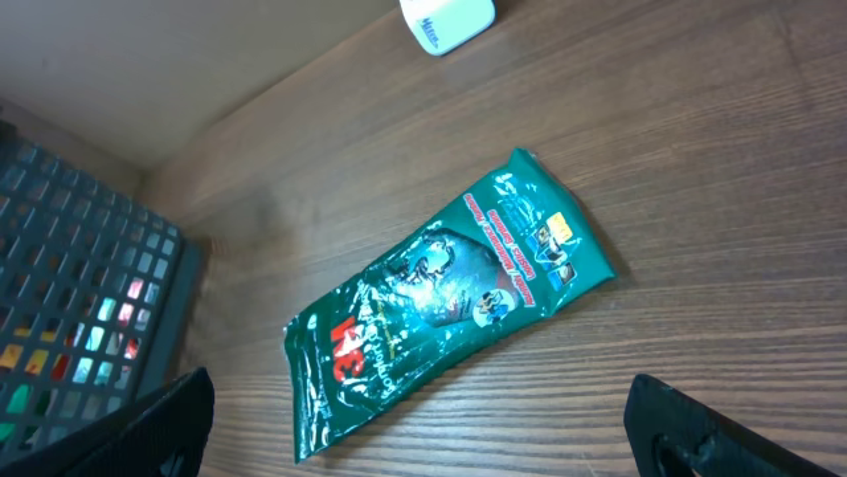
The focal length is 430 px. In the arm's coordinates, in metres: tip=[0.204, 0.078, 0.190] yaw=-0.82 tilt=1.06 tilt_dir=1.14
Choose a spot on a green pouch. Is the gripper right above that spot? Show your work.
Green pouch: pixel (498, 263)
Where the gripper would land: (617, 447)
Gap right in the picture ≈ -0.057 m
Gap up in the picture ≈ 0.126 m
Picture right, in the arm's axes = (cos(yaw), sin(yaw)) = (cos(-0.82), sin(-0.82)) = (0.682, -0.731)
Picture up, in the arm's axes = (-sin(yaw), cos(yaw)) = (0.731, 0.682)
Move = gap right * picture right + gap up * picture up = -0.057 * (0.682, -0.731) + 0.126 * (0.731, 0.682) = (0.053, 0.128) m
New position = tip + move = (0.204, 0.078) + (0.053, 0.128) = (0.257, 0.206) m
Length of the move = sqrt(0.053^2 + 0.128^2) = 0.139 m
Lined up (within 0.02 m)? 0.139 >= 0.02, so no
